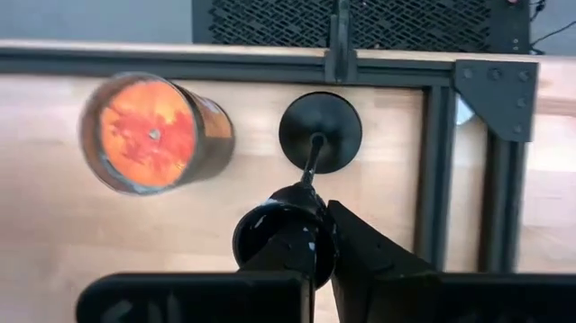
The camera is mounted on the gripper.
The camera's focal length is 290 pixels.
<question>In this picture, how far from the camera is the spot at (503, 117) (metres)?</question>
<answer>0.225 m</answer>
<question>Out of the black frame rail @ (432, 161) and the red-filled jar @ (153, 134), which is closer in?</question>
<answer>The red-filled jar</answer>
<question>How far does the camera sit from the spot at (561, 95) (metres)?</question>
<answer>0.240 m</answer>
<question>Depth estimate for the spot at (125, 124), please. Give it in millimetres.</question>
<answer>189 mm</answer>
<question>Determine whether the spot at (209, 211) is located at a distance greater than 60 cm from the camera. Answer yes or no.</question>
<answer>No</answer>
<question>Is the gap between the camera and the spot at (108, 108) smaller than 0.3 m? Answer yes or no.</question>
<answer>Yes</answer>
